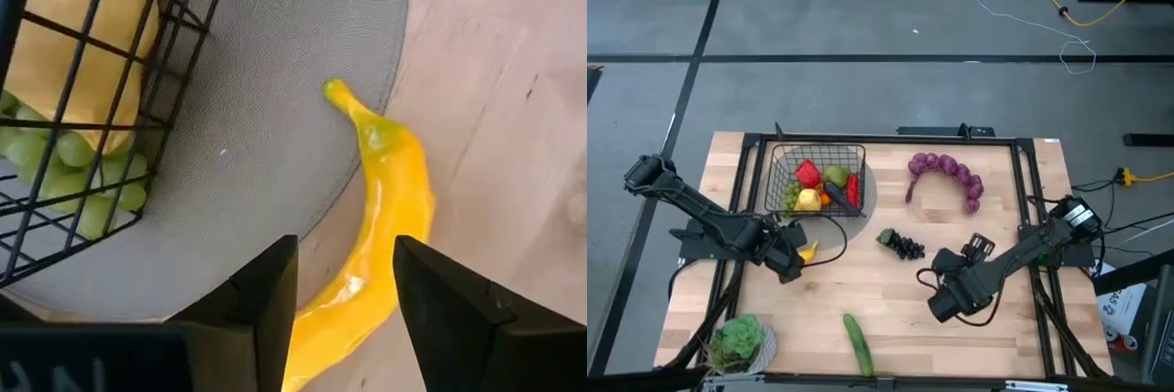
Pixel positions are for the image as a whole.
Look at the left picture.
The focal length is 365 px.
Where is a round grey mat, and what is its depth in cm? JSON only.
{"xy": [252, 135], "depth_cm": 19.9}
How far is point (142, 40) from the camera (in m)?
0.157
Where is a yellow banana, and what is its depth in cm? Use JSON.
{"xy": [381, 201], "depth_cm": 16.2}
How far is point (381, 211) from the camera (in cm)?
16.1
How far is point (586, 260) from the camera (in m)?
0.170
